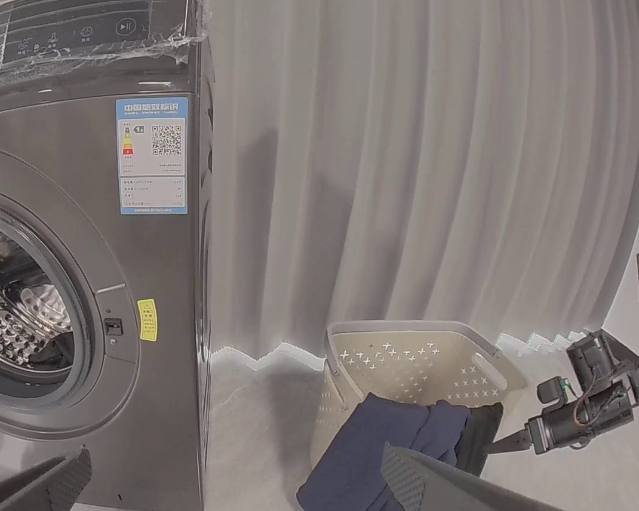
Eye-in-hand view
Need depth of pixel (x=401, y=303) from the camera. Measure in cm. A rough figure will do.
It's roughly 107 centimeters from the lens.
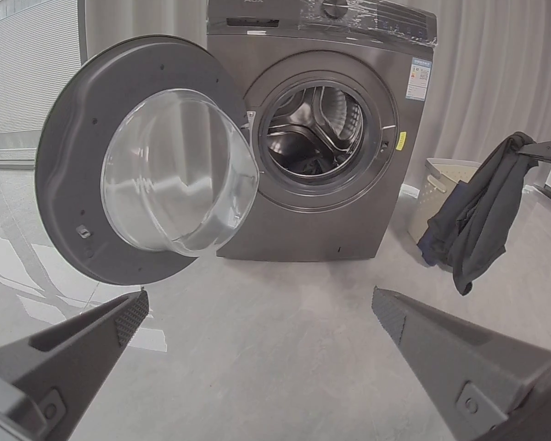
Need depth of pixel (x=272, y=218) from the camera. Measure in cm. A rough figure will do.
It's roughly 75 centimeters from the lens.
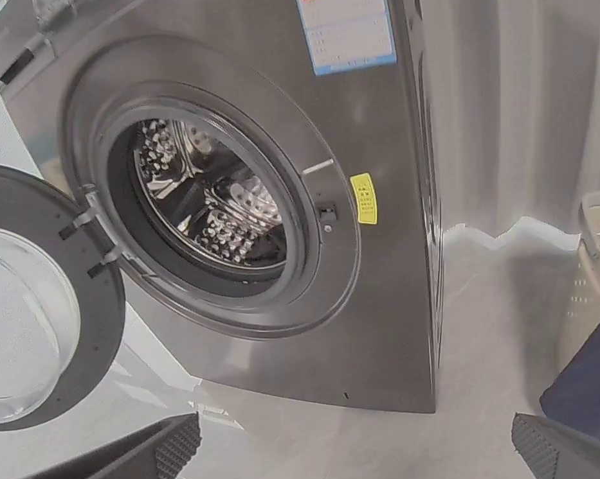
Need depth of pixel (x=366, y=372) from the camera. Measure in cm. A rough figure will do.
It's roughly 51 centimeters from the lens.
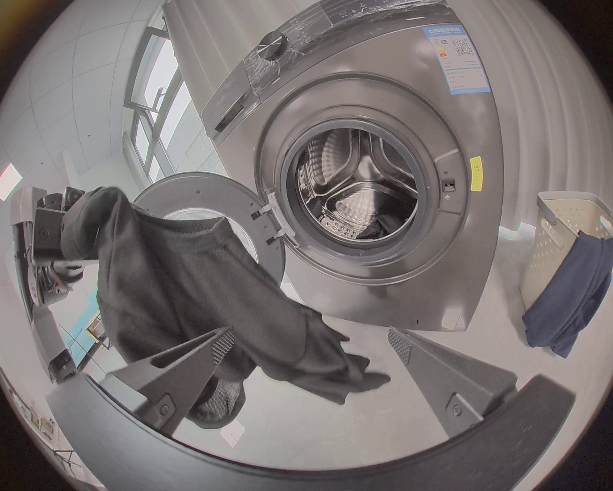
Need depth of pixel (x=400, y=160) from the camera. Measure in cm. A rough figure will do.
It's roughly 45 centimeters from the lens.
